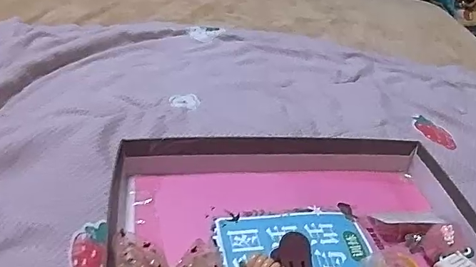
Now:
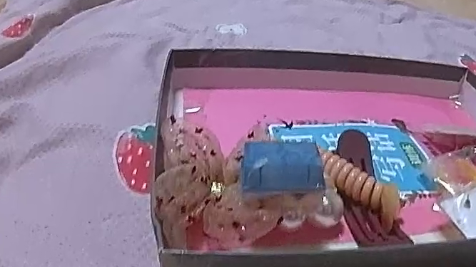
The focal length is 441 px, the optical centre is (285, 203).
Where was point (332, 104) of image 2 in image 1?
[280, 188]
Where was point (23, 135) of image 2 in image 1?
out of view
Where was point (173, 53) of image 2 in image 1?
[124, 143]
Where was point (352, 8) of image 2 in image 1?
[308, 67]
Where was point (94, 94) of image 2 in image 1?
[49, 185]
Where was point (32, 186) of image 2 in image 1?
out of view
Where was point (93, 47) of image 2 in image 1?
[48, 128]
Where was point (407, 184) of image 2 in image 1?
out of view
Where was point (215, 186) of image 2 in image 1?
out of view
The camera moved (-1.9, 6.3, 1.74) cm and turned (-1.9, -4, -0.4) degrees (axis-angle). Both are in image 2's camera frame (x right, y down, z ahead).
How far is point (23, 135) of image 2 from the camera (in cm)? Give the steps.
In image 1: out of view, so can't triangulate
Depth ≈ 29.3 cm
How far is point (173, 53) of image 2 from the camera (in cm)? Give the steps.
In image 1: (124, 143)
Lens distortion: too large to triangulate
Depth ≈ 35.5 cm
